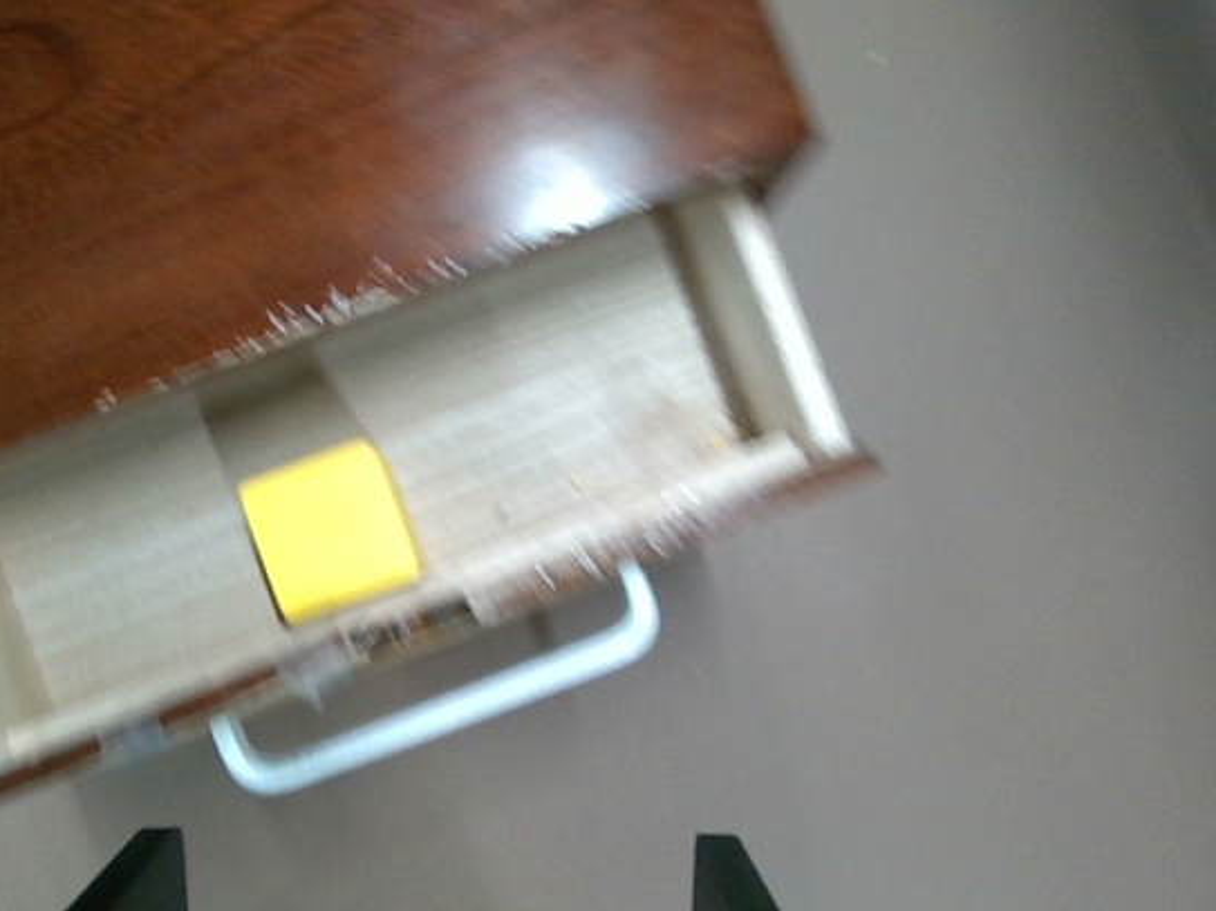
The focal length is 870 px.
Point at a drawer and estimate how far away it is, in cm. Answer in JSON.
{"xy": [576, 408], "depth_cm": 35.1}
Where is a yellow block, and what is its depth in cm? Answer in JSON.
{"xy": [328, 515], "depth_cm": 30.1}
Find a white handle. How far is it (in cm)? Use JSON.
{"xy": [540, 677], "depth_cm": 31.7}
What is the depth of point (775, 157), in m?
0.281
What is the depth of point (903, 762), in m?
0.466
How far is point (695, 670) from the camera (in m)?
0.467
